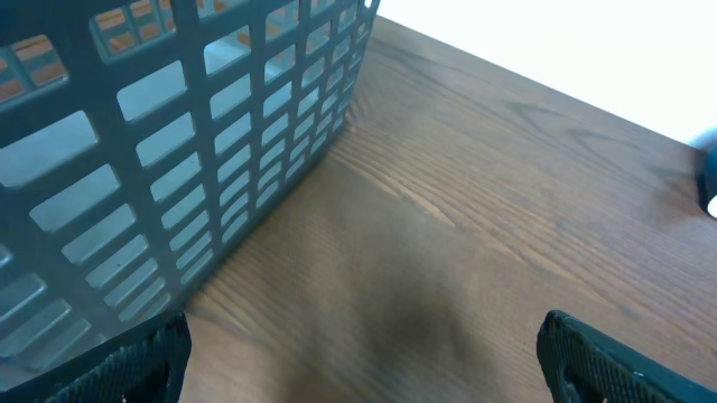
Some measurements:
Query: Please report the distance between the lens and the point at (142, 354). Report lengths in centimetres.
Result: It's about 8.0cm away.
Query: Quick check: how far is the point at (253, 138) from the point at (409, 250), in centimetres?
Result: Estimated: 17.7cm.
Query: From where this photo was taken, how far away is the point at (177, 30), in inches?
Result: Somewhere near 4.6in.
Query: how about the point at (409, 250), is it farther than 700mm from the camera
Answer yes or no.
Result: no
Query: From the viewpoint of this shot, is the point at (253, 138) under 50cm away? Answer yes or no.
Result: yes
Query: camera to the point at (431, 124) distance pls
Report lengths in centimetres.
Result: Somewhere near 43.7cm.
